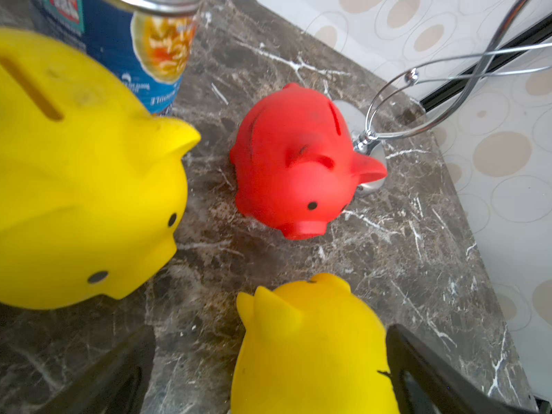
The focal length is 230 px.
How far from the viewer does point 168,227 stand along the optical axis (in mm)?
114

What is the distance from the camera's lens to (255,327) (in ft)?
0.448

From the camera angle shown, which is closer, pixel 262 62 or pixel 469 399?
pixel 469 399

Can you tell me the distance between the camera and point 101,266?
3.53 inches

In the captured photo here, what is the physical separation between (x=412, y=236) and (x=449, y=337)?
0.153m

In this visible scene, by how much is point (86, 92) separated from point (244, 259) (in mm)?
158

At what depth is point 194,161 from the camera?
21.2 cm

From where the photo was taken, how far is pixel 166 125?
91mm

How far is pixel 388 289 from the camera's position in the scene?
0.321 meters

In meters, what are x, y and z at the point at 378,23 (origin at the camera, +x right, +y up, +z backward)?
(0.207, 0.348, -0.475)

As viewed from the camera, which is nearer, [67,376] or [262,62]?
[67,376]

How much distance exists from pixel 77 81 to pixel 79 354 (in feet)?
0.460

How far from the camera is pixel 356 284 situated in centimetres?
28.8

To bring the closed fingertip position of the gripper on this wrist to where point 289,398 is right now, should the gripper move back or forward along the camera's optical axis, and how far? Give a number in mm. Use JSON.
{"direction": "forward", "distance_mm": 20}

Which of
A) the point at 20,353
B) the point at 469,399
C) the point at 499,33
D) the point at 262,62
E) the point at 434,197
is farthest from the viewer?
the point at 434,197

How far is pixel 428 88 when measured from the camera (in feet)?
2.191

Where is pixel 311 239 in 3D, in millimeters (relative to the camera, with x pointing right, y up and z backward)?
(39, -35, -266)

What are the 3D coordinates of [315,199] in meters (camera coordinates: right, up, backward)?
(0.028, 0.005, -0.164)

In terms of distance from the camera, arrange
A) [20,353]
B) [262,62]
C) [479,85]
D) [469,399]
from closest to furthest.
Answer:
[469,399] → [20,353] → [262,62] → [479,85]

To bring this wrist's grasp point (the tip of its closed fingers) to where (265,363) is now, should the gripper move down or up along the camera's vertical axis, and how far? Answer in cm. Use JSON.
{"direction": "down", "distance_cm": 3.0}

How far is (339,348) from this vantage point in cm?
12.3

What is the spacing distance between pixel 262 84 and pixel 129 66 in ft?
0.660

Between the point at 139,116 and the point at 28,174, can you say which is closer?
the point at 28,174

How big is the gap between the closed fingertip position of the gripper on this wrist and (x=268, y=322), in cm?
3.6

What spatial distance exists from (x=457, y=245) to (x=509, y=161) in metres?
0.275

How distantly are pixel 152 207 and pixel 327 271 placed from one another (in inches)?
8.38

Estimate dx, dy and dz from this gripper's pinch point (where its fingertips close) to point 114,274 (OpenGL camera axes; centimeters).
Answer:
(-6.6, 2.3, -0.2)
